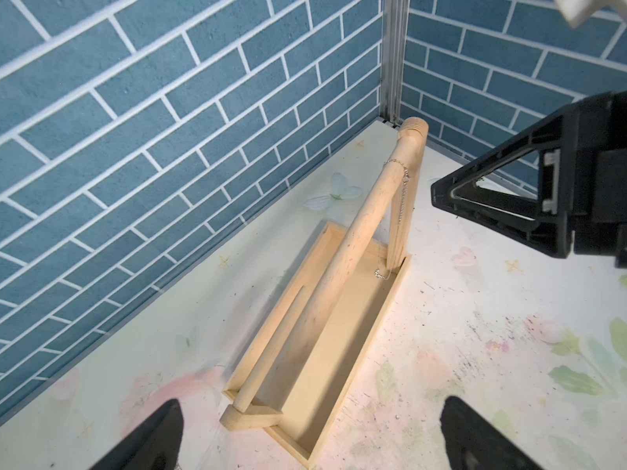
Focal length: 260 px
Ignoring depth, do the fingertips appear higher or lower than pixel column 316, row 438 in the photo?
higher
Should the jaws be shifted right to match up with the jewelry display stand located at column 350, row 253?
yes
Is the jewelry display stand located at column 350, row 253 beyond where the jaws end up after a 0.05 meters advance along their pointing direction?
yes
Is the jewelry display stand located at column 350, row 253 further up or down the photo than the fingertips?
up
